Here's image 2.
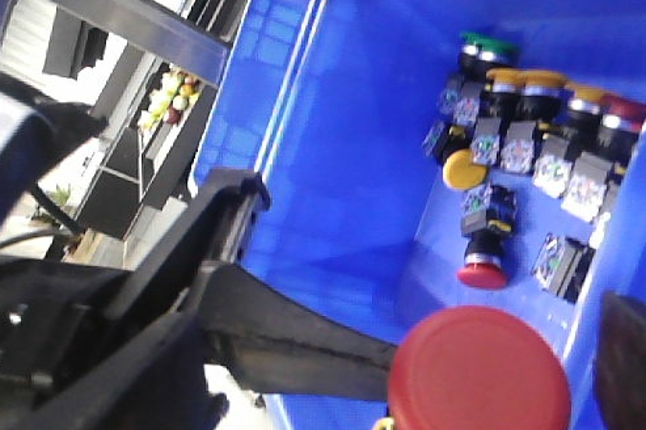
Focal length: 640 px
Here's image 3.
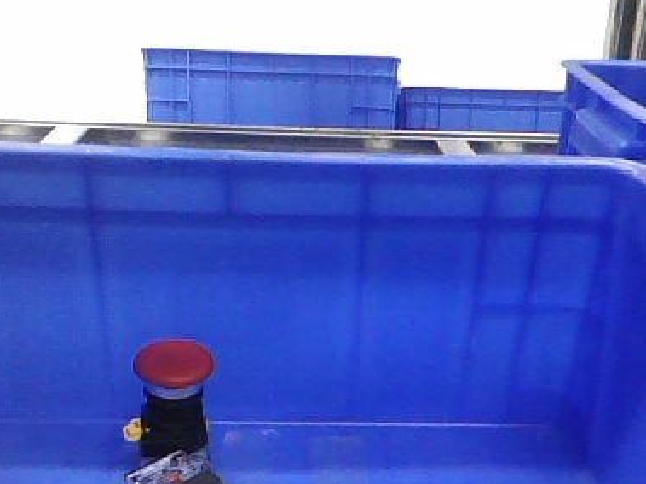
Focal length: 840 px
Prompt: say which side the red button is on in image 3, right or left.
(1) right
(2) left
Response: (2) left

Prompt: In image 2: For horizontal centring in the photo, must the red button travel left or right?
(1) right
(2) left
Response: (2) left

